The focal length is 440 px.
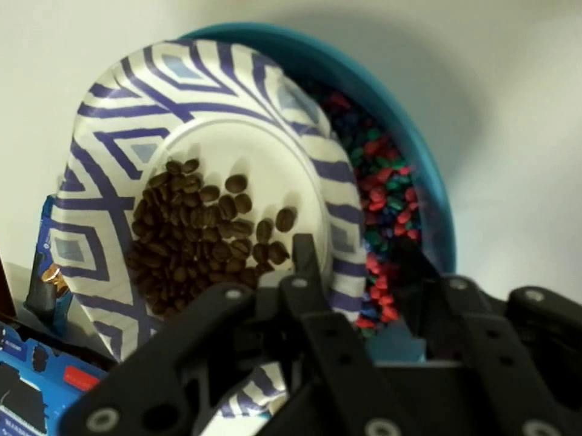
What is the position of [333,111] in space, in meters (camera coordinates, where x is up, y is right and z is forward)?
(0.047, 0.018, 0.197)

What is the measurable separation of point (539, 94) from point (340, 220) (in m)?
0.103

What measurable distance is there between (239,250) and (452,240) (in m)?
0.090

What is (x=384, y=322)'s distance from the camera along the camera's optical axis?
0.685 ft

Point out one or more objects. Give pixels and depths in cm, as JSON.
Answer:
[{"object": "blue bowl", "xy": [438, 200], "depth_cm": 17.6}]

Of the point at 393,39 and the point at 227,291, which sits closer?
the point at 227,291

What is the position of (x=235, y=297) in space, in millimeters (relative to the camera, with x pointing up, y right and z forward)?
(-21, -15, 116)

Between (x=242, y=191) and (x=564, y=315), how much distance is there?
13.0cm

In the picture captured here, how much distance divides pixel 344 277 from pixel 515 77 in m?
0.113

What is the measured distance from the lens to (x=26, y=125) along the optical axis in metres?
0.352

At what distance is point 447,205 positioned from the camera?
0.173m

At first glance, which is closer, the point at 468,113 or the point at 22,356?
the point at 468,113

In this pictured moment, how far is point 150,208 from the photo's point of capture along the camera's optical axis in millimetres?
217

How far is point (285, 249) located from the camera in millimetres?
195

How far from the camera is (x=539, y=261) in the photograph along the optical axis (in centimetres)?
20.5

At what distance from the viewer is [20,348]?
0.374m

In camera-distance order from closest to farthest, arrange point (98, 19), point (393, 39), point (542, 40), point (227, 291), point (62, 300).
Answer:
point (227, 291), point (542, 40), point (393, 39), point (98, 19), point (62, 300)

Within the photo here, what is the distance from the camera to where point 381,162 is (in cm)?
19.5
